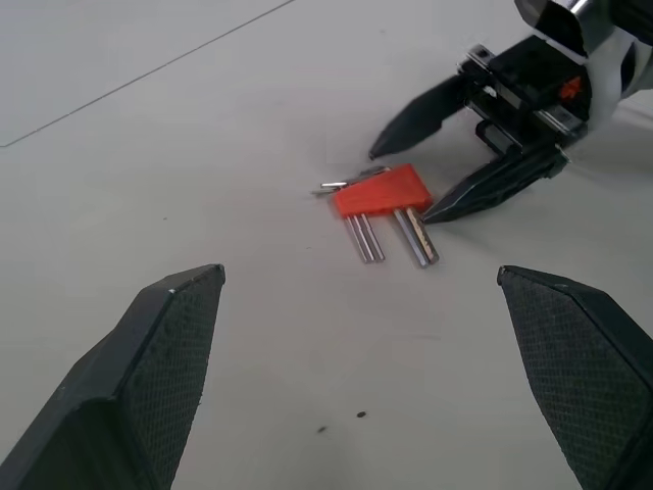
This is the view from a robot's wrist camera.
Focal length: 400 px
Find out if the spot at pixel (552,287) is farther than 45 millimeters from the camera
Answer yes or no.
yes
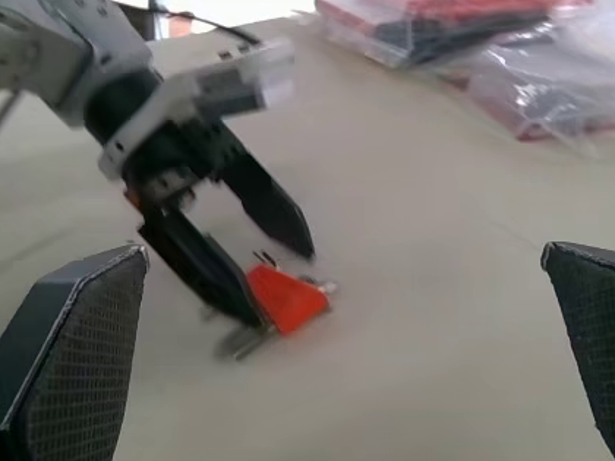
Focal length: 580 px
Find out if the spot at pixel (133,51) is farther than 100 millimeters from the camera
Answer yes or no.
yes
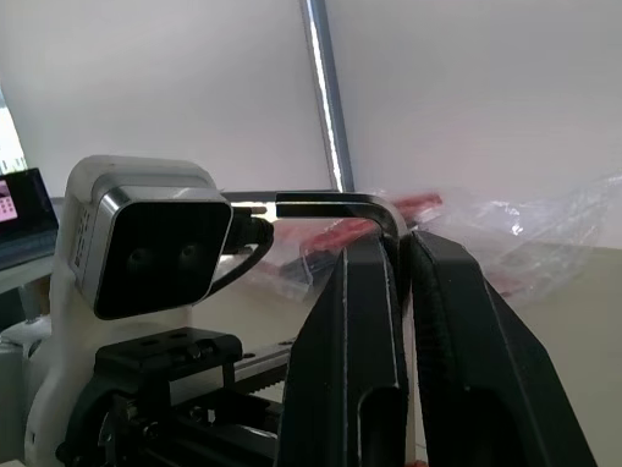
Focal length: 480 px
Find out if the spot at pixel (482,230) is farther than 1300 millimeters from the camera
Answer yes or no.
no
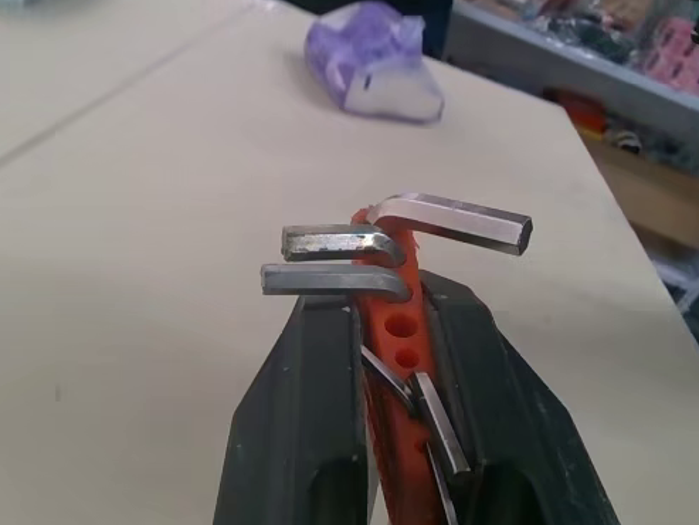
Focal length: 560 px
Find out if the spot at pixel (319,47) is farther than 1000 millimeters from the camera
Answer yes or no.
no
